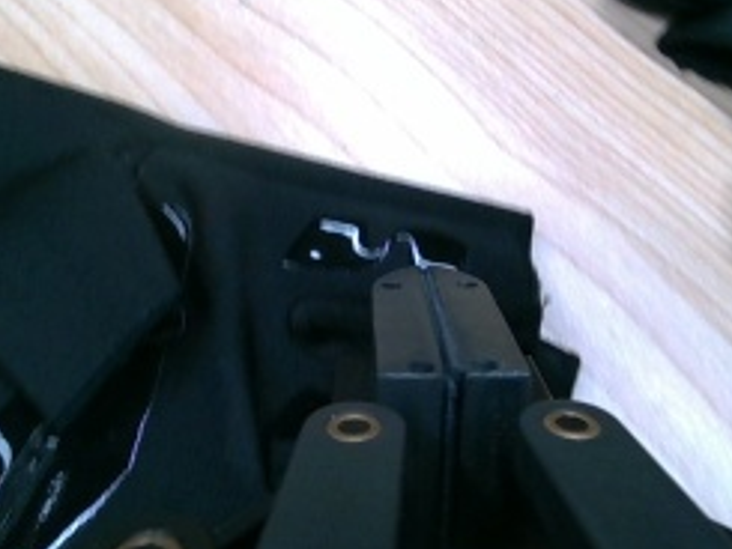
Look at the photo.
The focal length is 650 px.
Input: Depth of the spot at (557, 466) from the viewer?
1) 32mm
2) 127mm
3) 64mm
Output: 3
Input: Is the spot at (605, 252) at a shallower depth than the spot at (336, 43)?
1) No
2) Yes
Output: 2
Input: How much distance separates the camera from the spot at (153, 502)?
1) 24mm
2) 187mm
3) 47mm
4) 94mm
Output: 4
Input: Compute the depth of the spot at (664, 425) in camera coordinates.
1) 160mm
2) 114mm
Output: 2
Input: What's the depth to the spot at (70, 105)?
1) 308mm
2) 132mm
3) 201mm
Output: 2
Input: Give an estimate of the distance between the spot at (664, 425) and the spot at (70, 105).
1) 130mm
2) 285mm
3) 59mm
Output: 1
